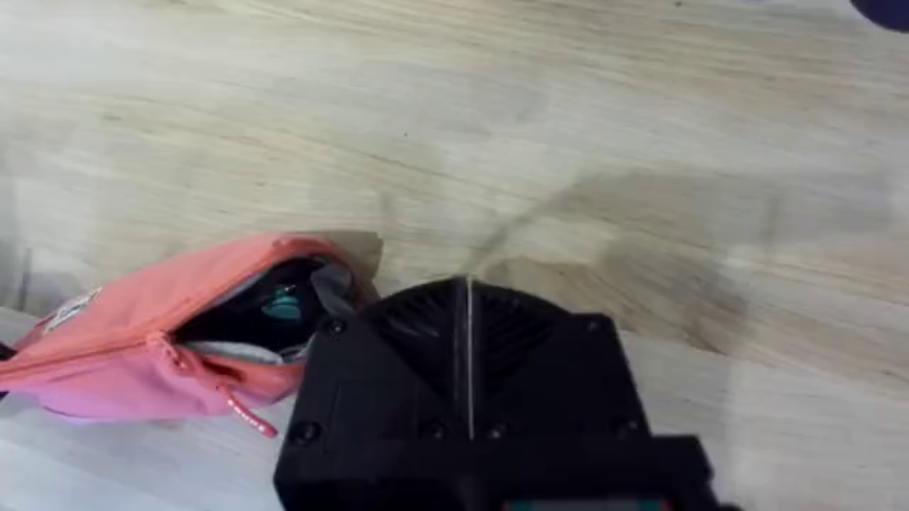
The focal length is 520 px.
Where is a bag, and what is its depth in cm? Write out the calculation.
Location: (178, 342)
Opposite edges: (172, 418), (186, 255)
Apparent size = sqrt((186 - 172)**2 + (418 - 255)**2) = 164 px
Physical size ~ 8.4 cm
Distance from the camera = focal length * physical size / apparent size = 520 * 8.4 / 164 = 26.6 cm
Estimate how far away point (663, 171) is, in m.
0.279
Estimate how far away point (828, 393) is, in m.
0.263
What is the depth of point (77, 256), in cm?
35.4
